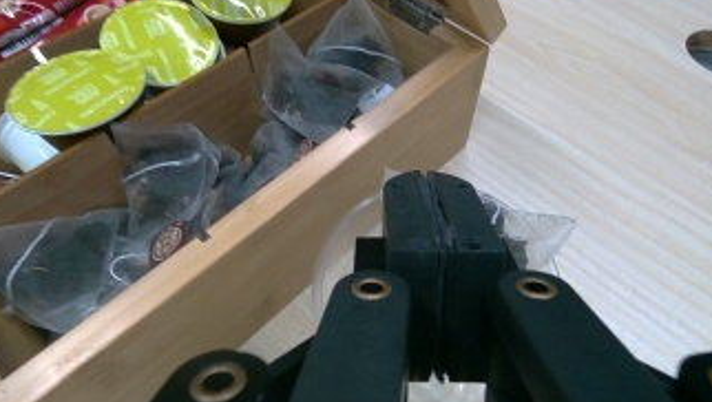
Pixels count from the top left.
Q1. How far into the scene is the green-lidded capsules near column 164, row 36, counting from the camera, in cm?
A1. 23.4 centimetres

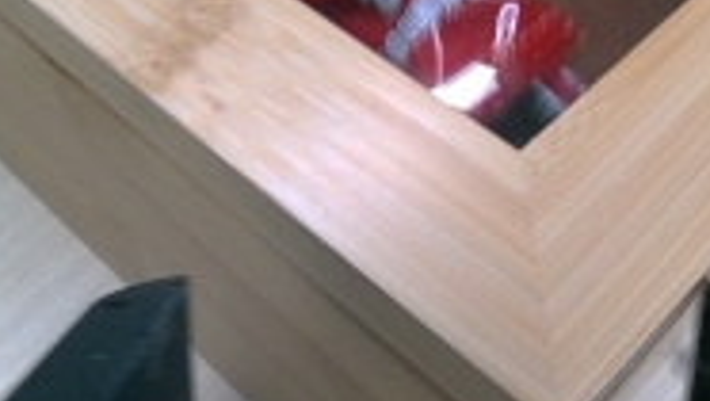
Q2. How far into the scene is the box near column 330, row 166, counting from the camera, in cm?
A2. 9.4 centimetres

